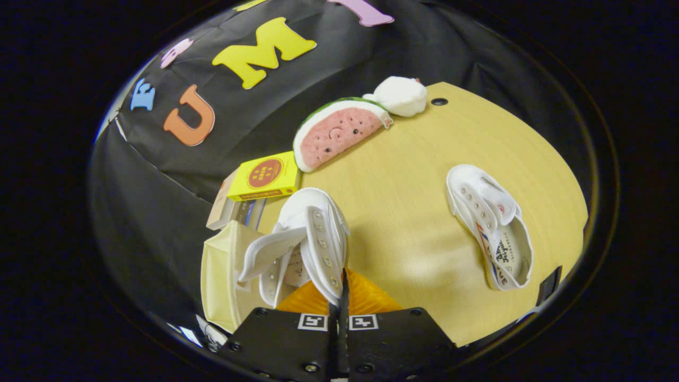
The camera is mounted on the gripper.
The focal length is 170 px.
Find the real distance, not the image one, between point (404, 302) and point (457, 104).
~0.622 m
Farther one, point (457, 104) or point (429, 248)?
point (457, 104)
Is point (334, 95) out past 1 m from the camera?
no
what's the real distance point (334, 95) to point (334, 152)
~0.356 m
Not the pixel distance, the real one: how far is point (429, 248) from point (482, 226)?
~0.096 m
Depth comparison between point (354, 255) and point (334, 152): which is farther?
point (334, 152)
